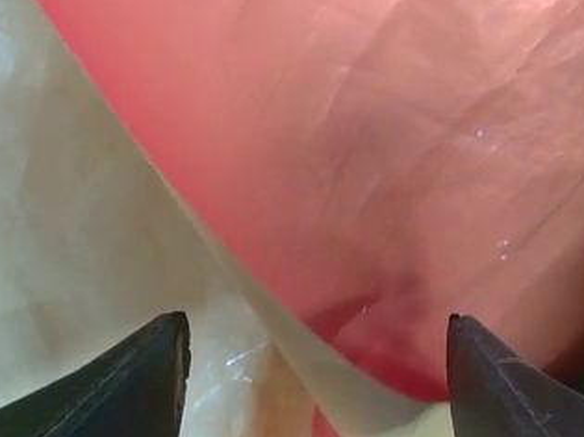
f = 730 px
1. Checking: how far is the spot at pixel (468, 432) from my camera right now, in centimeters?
12.4
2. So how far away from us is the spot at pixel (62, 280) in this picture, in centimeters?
16.8
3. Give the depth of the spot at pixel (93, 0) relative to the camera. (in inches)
6.1
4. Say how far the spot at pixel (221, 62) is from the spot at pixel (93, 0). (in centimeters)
2.9
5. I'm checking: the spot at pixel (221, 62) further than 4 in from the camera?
Yes.
